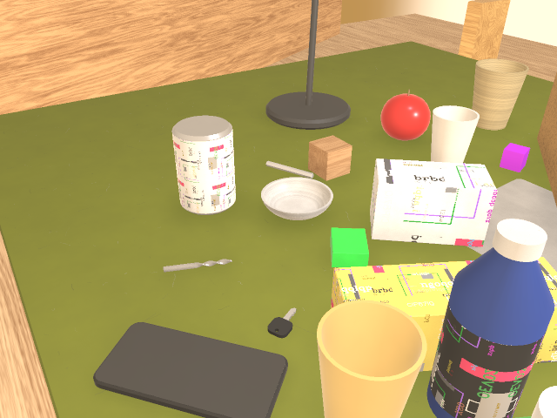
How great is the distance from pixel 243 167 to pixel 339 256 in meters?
0.271

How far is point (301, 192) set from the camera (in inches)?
26.94

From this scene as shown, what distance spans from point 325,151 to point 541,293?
0.422 metres

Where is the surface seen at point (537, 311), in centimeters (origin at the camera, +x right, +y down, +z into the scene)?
(16.6, 6.6, 32.3)

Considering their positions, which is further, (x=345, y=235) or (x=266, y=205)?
(x=266, y=205)

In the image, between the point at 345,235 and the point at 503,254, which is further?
the point at 345,235

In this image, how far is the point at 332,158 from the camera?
0.716 meters

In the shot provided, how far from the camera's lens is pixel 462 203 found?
0.565 m

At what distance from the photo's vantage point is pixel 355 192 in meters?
0.701

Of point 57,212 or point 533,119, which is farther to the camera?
point 533,119

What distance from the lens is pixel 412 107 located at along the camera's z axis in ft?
2.634

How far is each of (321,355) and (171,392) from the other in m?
0.148

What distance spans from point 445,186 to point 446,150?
0.199m

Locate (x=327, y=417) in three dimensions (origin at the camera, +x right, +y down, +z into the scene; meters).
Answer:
(0.036, 0.152, 0.368)

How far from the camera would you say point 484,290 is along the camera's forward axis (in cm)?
33.1

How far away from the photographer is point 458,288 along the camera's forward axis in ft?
1.144

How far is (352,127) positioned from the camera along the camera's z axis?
0.898 meters

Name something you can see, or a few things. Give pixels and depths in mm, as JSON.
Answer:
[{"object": "phone", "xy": [192, 373], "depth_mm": 426}]
